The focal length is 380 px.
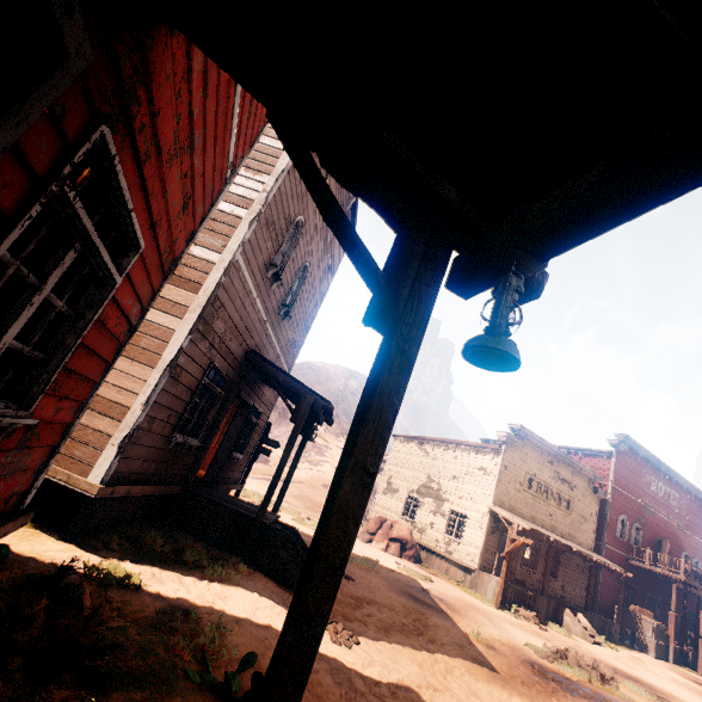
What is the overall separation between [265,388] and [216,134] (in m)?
8.83

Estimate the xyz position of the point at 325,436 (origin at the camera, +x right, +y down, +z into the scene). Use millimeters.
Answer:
(-3570, 11851, 53744)

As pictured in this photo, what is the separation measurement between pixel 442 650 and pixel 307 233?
984cm

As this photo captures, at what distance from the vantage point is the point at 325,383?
70.6 metres

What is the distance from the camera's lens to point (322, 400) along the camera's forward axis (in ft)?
28.6

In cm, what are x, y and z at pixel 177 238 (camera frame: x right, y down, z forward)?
(-178, -116, 391)

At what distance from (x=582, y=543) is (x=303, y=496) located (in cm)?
1963

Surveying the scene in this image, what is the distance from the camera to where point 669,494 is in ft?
101

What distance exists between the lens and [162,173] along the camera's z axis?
2811mm

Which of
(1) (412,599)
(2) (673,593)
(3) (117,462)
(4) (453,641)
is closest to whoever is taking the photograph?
(3) (117,462)

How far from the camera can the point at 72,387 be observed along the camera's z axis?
3268mm

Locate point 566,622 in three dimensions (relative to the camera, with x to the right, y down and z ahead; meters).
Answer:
(10.41, 13.10, 18.68)

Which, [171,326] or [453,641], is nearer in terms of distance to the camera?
[171,326]

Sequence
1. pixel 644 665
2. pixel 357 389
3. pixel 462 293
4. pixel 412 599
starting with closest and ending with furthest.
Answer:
pixel 462 293 < pixel 412 599 < pixel 644 665 < pixel 357 389

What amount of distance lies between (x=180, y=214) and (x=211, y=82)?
1.22 metres

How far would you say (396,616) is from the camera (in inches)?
354

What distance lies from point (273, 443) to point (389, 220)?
1306 centimetres

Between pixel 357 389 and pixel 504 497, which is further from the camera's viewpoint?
pixel 357 389

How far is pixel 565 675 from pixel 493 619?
451 cm

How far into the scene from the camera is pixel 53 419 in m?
3.21

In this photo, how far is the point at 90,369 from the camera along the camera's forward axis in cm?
345

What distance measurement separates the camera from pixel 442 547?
2170 centimetres

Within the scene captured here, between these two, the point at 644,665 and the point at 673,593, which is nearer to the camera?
the point at 644,665
